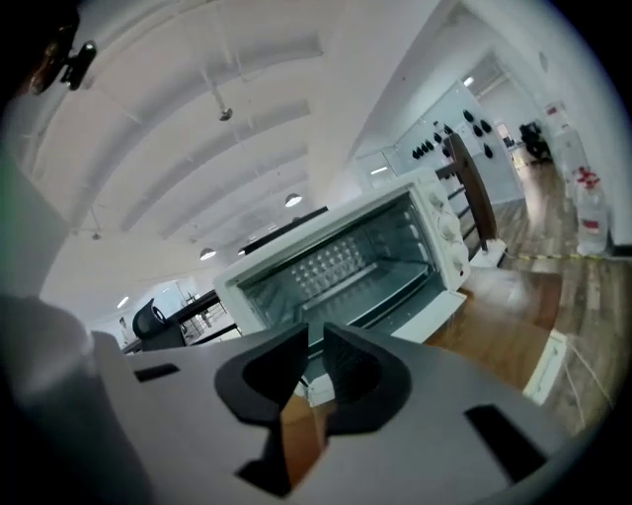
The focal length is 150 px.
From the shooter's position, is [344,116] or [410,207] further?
[344,116]

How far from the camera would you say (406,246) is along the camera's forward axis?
0.996ft

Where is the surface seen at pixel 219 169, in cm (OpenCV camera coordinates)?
(-232.4, -195.7, 298.8)

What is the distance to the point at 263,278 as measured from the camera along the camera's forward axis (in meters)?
0.248

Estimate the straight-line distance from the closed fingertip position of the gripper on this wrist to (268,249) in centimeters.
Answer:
11.6

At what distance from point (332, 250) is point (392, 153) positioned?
4627 mm

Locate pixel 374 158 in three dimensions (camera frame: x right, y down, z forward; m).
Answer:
(1.604, -2.486, 3.519)

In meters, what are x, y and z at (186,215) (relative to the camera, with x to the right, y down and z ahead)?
(-3.831, -1.014, 3.536)

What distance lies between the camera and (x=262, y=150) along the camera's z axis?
319.7 centimetres

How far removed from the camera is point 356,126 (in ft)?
6.408

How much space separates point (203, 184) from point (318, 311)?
4.330 meters

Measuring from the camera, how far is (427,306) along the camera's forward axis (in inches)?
9.27

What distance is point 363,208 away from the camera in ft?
0.684

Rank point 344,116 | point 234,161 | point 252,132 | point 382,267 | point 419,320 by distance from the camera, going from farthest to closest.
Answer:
point 234,161, point 252,132, point 344,116, point 382,267, point 419,320

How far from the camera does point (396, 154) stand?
11.549 feet

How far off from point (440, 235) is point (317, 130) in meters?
3.948

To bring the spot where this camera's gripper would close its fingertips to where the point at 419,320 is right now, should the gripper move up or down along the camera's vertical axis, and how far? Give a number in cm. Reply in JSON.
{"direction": "down", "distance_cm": 7.4}

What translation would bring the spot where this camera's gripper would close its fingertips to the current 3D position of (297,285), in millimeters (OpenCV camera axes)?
(-48, 57, 341)

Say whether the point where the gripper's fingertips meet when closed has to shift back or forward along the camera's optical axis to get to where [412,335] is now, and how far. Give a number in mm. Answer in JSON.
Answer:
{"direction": "forward", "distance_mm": 97}

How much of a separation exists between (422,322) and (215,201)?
513.7 cm

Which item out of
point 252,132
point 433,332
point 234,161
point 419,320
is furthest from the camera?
point 234,161

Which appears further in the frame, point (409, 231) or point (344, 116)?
point (344, 116)

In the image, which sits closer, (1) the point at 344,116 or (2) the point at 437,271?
(2) the point at 437,271

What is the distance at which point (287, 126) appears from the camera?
2.875m

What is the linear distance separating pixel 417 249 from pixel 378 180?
3.997 metres

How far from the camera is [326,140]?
9.683ft

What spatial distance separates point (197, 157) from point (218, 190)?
50.90 inches
